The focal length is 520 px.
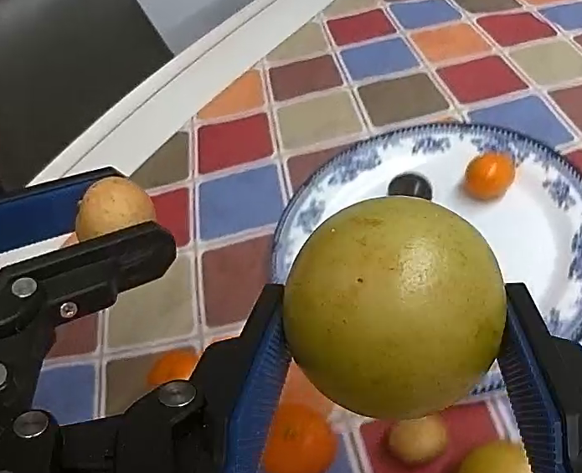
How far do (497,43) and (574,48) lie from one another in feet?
0.26

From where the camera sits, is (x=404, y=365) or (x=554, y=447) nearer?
(x=554, y=447)

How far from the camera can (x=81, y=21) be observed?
79.9 cm

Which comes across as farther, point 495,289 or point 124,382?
point 124,382

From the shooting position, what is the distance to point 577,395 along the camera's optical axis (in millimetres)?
70

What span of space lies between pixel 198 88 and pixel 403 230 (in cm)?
47.1

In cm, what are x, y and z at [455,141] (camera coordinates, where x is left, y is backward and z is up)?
(-12.2, -36.4, 6.9)

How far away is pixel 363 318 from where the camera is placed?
91 millimetres

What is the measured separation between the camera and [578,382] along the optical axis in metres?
0.07

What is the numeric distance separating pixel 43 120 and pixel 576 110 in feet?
2.61

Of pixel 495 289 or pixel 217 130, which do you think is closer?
pixel 495 289

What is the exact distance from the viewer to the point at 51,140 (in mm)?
813

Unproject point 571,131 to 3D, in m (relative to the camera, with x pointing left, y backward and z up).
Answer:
(-0.217, -0.353, 0.079)

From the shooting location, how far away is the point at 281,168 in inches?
16.08

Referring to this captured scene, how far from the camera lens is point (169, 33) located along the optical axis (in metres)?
1.11

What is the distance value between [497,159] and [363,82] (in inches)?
7.21

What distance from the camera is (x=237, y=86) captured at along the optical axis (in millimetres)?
502

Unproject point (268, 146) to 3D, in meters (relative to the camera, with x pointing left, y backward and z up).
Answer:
(0.020, -0.430, 0.075)

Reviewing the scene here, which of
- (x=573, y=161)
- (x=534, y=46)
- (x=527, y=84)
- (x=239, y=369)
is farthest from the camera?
(x=534, y=46)

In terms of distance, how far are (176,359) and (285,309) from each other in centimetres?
19.4

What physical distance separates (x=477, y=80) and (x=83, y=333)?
1.264 feet

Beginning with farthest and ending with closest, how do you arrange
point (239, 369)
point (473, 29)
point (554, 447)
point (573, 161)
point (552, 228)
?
point (473, 29) → point (573, 161) → point (552, 228) → point (239, 369) → point (554, 447)

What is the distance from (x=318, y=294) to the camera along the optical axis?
0.314ft
